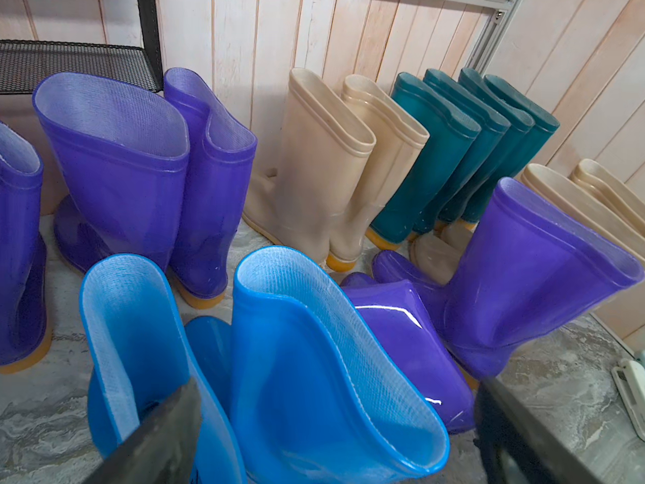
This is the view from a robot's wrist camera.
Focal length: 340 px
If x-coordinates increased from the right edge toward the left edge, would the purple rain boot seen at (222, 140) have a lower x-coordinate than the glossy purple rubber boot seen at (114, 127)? yes
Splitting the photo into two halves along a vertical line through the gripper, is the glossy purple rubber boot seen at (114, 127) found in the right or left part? left
